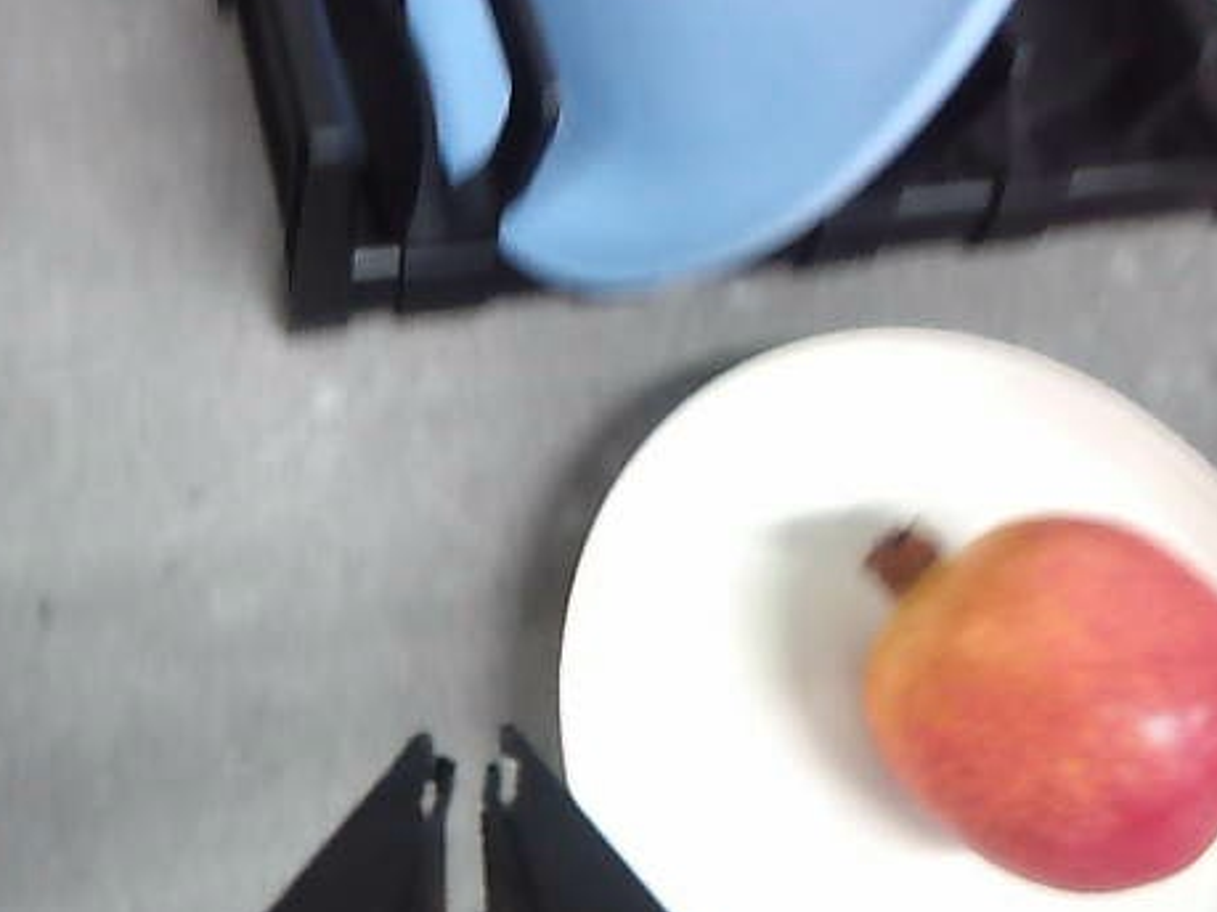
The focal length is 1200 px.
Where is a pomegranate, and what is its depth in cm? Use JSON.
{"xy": [1072, 701], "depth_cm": 23.4}
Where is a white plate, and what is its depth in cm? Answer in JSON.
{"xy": [727, 722], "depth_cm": 29.4}
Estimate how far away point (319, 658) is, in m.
0.284
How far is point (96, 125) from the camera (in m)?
0.326
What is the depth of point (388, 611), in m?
0.292
